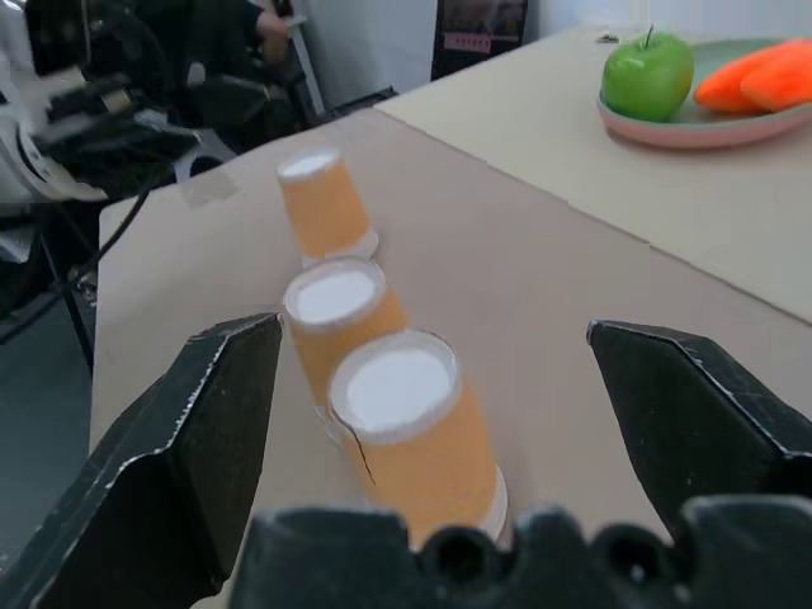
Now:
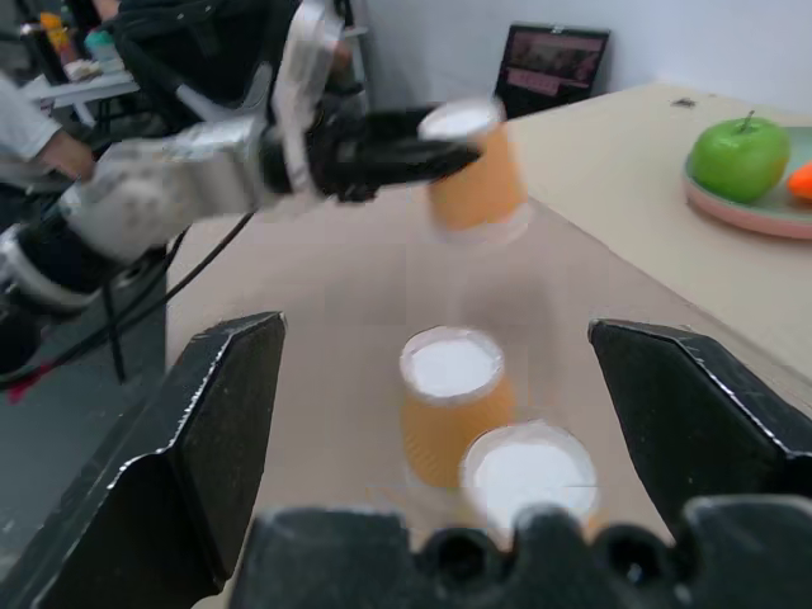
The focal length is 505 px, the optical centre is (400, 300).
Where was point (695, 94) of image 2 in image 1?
[619, 31]
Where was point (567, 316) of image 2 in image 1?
[488, 252]
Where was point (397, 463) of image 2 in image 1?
[316, 413]
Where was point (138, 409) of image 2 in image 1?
on the gripper
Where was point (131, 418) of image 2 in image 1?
on the gripper
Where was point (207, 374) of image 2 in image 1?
on the gripper
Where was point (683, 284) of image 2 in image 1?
[601, 207]
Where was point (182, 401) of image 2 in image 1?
on the gripper
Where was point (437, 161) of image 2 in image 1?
moved
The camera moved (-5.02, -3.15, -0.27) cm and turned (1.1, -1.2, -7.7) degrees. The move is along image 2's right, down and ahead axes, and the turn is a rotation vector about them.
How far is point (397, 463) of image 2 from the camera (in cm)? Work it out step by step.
In image 1: (316, 413)
Lens distortion: small
Without the rotation = (316, 413) rotated by (-1.1, 1.2, 7.7) degrees = (311, 411)
Parallax in x = 311 − 397 = -86 px
Pixels from centre = 311 − 400 = -89 px
Depth = (focal length × move right − pixels from centre × move ahead) / parallax = (505 × (-5.02) − (-89) × (-0.27)) / (-86) = (-2535.1 − 24.03) / (-86) = -2559.13 / (-86) = 29.8 cm
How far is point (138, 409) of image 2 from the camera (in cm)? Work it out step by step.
In image 1: it moves with the camera, so can't triangulate
Depth by eye ≈ 6.2 cm
